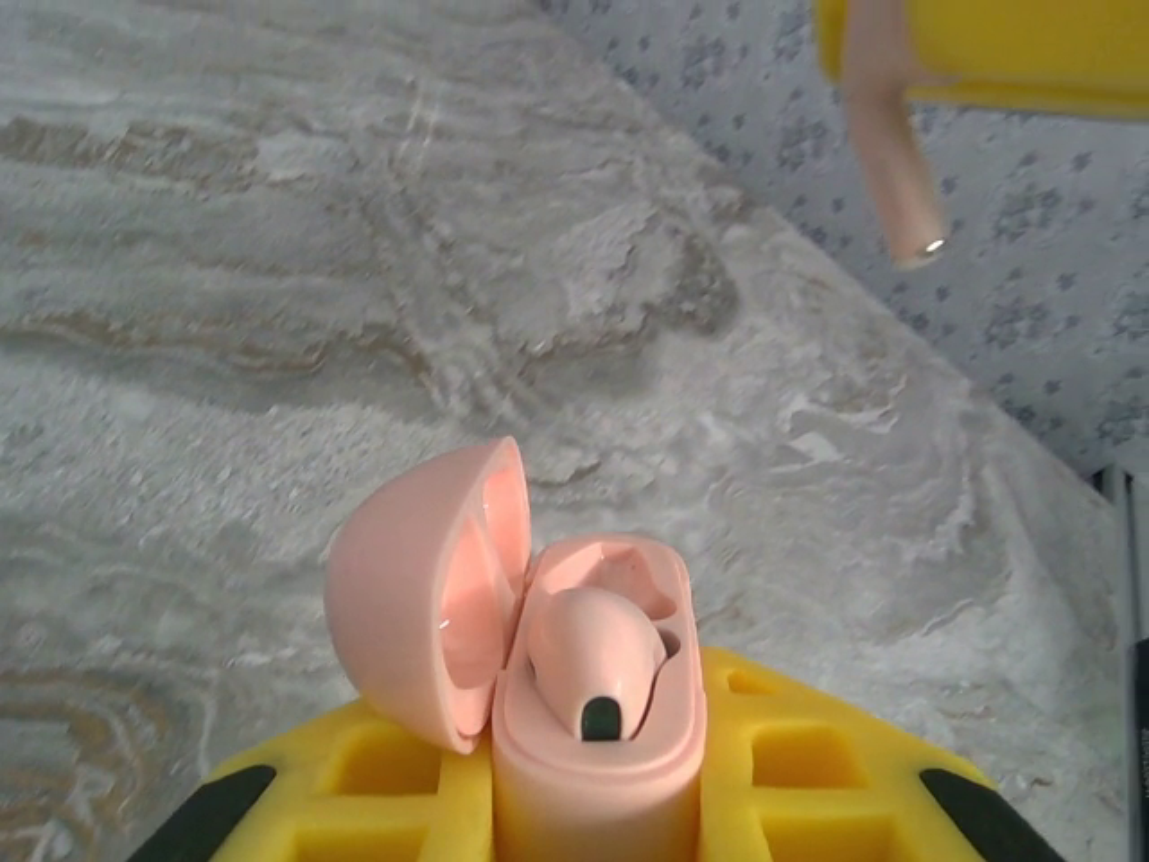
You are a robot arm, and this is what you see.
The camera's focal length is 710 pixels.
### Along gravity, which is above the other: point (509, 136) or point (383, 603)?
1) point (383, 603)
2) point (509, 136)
1)

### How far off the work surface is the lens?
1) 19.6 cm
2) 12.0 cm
1)

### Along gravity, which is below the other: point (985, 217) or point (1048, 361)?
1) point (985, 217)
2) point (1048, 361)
2)

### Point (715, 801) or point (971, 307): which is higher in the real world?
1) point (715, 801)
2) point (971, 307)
1)

